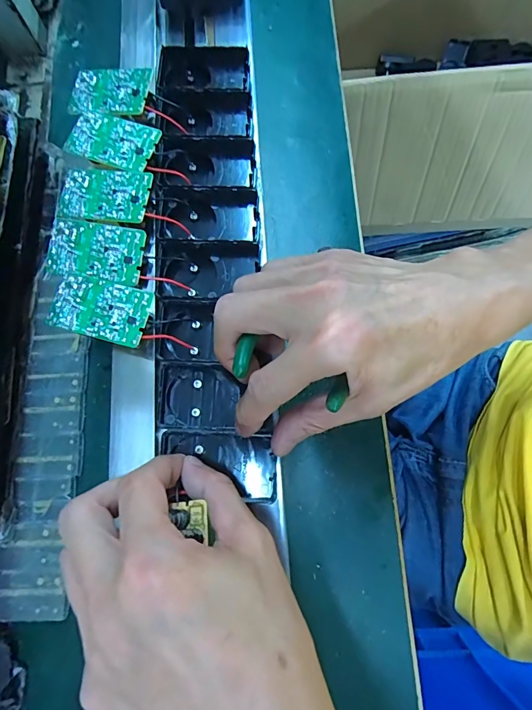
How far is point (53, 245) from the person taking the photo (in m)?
0.262

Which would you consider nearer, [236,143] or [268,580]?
[268,580]

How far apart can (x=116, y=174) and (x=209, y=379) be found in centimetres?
15.6

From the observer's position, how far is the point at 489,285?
20.6 cm

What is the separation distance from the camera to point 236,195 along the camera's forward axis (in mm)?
284

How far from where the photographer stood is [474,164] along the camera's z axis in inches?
20.07

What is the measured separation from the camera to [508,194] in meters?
0.542

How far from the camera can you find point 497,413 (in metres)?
0.394

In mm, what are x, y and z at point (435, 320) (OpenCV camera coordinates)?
(83, -17, 191)

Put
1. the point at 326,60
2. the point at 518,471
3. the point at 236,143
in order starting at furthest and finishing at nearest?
the point at 326,60 > the point at 518,471 > the point at 236,143

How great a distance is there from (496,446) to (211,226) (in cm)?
33.4

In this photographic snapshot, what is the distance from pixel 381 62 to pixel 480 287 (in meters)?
0.823

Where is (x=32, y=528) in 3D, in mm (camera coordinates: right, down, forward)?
(-179, 133, 299)

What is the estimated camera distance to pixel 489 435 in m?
0.387

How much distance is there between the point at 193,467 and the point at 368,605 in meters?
0.180

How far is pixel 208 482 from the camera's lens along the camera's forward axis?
0.700 feet

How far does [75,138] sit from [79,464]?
0.801 feet

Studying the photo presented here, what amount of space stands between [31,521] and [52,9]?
1.691 ft

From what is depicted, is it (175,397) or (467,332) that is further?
(175,397)

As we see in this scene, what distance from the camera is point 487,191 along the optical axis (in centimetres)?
53.8

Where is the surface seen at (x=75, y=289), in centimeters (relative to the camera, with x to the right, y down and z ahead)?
(-12.4, -4.3, 25.4)

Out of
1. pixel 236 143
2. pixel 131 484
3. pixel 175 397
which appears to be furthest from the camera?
pixel 236 143
